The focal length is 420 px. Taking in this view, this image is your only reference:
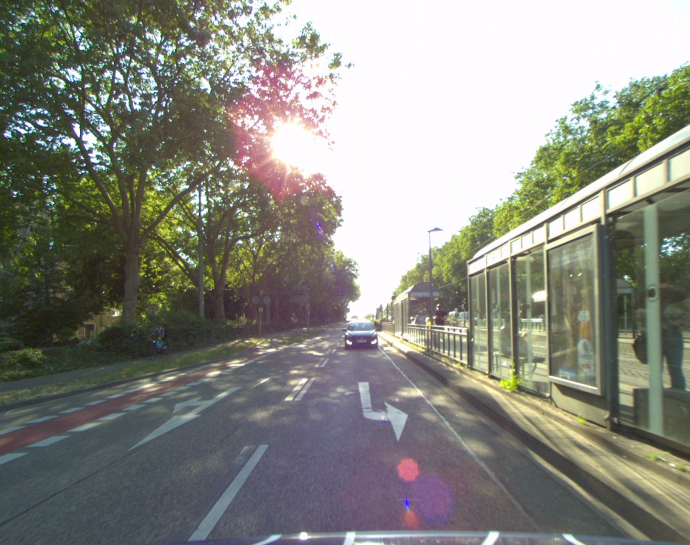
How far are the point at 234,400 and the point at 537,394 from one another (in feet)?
19.9

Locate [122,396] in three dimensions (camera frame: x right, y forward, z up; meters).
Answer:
(-5.43, 10.13, -3.05)

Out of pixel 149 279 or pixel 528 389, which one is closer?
pixel 528 389

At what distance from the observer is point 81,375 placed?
13.6 m

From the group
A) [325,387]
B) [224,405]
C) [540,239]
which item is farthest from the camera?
[325,387]

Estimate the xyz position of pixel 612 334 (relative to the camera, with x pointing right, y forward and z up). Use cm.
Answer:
(281, 434, -66)

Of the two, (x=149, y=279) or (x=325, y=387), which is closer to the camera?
(x=325, y=387)

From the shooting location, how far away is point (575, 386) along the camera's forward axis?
4873 mm

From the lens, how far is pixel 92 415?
8.01 meters

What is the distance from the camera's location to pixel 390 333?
32.6 m

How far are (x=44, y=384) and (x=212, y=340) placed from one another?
15622mm

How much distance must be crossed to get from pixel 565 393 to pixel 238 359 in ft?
53.5

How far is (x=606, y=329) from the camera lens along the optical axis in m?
4.35

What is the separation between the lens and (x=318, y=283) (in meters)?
61.4

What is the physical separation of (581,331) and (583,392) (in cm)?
70

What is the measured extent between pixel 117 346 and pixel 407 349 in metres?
12.5

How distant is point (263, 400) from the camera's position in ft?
28.7

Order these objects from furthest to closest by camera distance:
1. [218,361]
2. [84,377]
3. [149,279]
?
1. [149,279]
2. [218,361]
3. [84,377]

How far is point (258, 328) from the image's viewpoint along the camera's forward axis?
39246mm

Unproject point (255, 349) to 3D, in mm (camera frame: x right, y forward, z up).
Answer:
(-5196, 24225, -4517)

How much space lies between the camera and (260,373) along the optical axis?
13.4 metres

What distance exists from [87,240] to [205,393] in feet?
73.0

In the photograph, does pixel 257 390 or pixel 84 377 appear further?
pixel 84 377
